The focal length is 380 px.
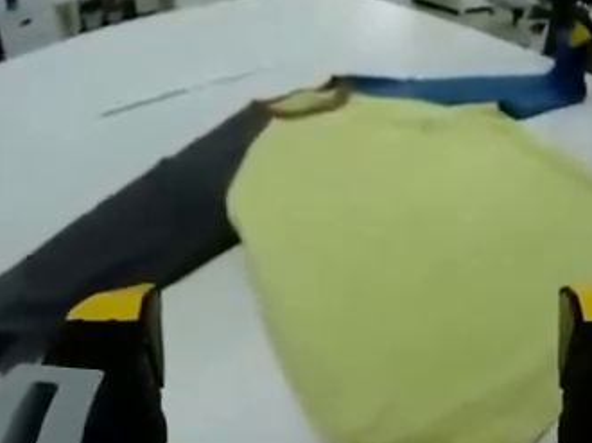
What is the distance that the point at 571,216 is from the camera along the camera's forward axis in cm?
27.4

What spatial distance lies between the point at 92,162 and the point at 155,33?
0.533 metres

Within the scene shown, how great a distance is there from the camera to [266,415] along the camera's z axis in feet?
0.649

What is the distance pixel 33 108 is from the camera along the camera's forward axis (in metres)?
0.521

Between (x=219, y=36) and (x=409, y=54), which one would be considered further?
(x=219, y=36)

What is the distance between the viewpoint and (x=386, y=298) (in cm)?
24.7

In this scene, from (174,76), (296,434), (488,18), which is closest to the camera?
(296,434)

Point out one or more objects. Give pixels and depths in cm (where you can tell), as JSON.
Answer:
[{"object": "white table", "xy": [2, 158]}, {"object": "garment", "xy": [433, 248], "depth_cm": 27.4}, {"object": "collar", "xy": [307, 97], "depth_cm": 45.0}]

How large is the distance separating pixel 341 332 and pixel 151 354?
15.9cm

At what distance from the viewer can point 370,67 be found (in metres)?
0.535

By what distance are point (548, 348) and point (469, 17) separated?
4049 mm

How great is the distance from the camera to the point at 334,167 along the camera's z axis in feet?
1.160

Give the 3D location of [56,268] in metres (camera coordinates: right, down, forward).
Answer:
(-0.202, 0.051, 0.276)

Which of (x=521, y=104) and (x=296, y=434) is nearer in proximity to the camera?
(x=296, y=434)

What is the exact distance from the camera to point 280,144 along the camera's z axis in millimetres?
387

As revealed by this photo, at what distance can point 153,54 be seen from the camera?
648 millimetres

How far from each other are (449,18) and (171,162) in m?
3.849

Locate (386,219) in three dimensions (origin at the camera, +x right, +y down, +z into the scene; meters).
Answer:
(0.072, -0.001, 0.300)
